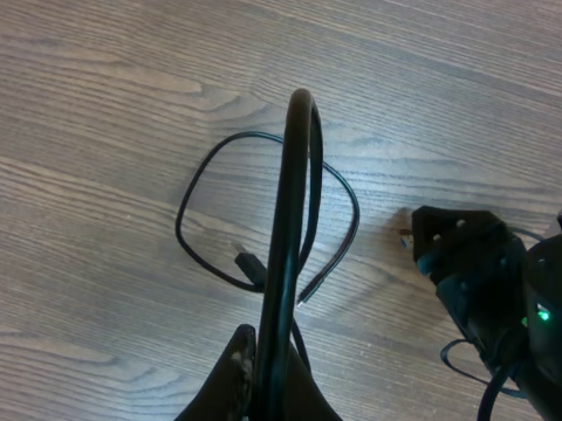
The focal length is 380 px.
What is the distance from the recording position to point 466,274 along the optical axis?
0.270m

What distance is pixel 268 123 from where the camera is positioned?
1.231 feet

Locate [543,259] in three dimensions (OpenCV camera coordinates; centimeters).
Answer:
(12.7, 2.4, 18.8)

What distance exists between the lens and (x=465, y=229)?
289 mm

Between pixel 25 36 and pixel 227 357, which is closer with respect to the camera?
pixel 227 357

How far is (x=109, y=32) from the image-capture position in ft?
1.185

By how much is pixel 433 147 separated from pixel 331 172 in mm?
107

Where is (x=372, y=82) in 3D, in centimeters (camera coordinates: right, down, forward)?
(9.1, -12.8, 38.3)

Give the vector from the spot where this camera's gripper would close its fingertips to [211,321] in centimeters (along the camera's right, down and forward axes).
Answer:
(-6.5, 7.6, 28.0)

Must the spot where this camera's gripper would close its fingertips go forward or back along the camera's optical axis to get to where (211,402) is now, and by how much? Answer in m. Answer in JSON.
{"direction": "back", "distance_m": 0.037}

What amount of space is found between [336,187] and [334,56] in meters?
0.130

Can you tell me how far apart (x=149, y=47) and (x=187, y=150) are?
0.107 m

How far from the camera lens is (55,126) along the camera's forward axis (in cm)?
35.9

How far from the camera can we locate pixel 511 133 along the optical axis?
1.295 feet

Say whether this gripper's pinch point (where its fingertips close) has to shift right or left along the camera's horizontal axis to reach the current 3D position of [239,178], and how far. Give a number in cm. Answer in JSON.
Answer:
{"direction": "left", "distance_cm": 3.6}

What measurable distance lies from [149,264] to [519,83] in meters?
0.416

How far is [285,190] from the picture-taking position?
7.7 cm

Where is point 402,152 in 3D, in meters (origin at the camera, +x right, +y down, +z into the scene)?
(0.121, -0.058, 0.386)

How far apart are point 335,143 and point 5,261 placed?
1.130 feet

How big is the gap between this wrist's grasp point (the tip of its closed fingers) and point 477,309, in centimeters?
22.7

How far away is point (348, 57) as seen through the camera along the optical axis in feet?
1.248

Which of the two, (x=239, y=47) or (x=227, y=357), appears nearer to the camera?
(x=227, y=357)

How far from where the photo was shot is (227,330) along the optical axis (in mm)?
376

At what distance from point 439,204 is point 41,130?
401mm

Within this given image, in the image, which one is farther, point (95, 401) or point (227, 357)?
point (95, 401)
